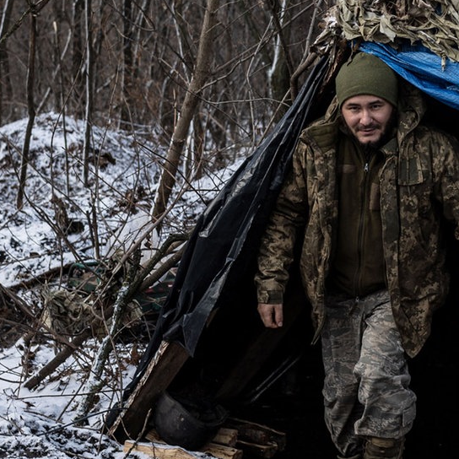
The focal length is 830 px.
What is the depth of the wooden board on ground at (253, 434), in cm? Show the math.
Edge pixels: (227, 425), (286, 439)
Physical span: about 35.7 cm
Span in the image = sqrt((286 - 227)^2 + (439 - 425)^2) = 61 px
Distance = focal length * physical span / span in the image = 830 * 35.7 / 61 = 485.8 cm
